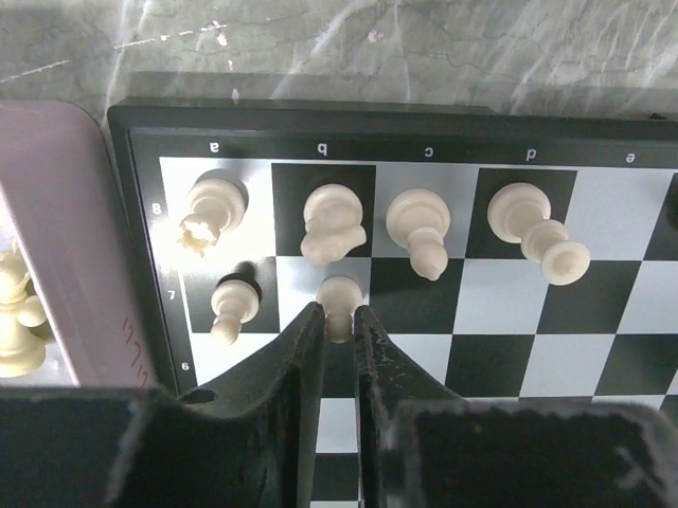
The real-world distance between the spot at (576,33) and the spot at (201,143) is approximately 118 mm.
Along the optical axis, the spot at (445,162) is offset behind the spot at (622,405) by 104 mm.
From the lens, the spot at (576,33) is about 137 mm away.
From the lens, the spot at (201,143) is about 135 mm away.
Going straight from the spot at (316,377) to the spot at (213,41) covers 103 mm.
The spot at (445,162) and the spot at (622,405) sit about 112 mm from each other.
